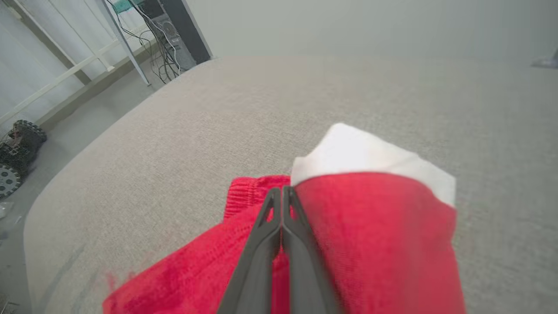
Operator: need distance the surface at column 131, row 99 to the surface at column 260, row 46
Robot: roughly 1.134 meters
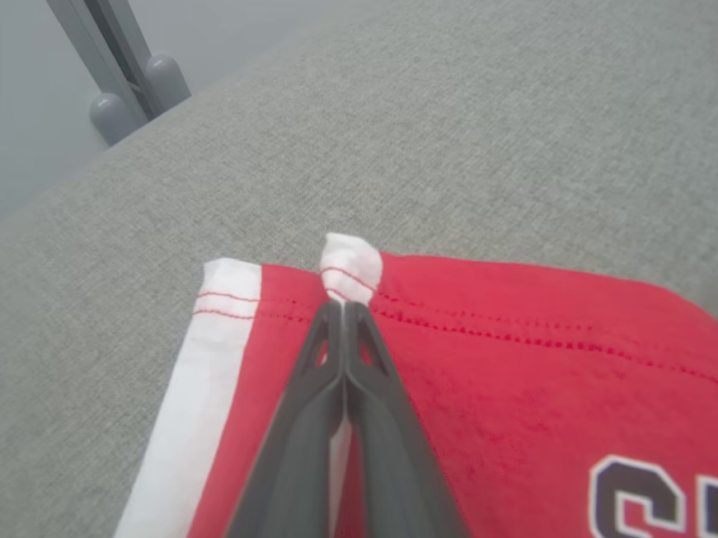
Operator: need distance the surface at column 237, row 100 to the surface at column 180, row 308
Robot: roughly 0.113 meters
